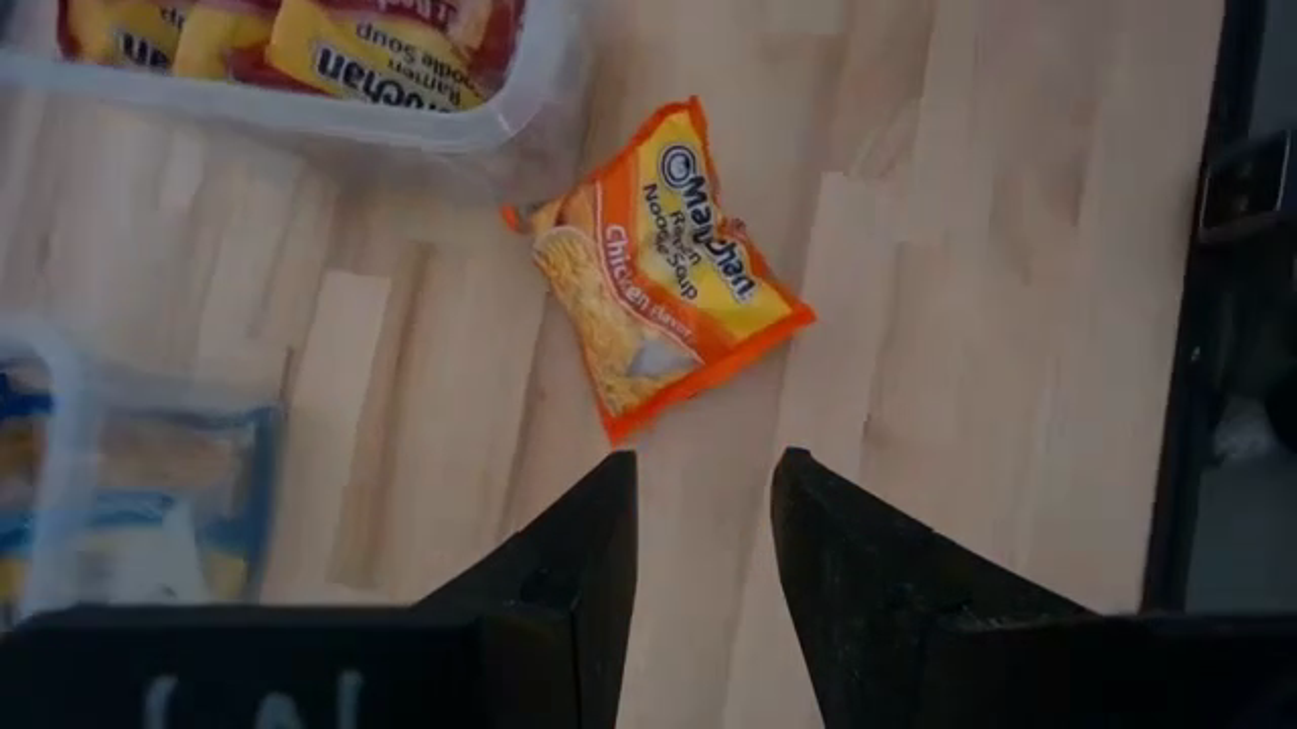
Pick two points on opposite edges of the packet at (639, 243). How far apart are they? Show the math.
Physical size ≈ 12.4 cm
Endpoints: (599, 167), (715, 383)
Apparent size = √((715 − 599)² + (383 − 167)²) = 245 px
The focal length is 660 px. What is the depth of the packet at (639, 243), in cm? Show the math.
Distance = focal length × physical size / apparent size = 660 × 12.4 / 245 = 33.4 cm
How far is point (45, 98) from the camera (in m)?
0.405
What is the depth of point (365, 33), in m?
0.301
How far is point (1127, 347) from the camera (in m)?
0.355
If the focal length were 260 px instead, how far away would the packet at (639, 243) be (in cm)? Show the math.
Distance = focal length × physical size / apparent size = 260 × 12.4 / 245 = 13.2 cm
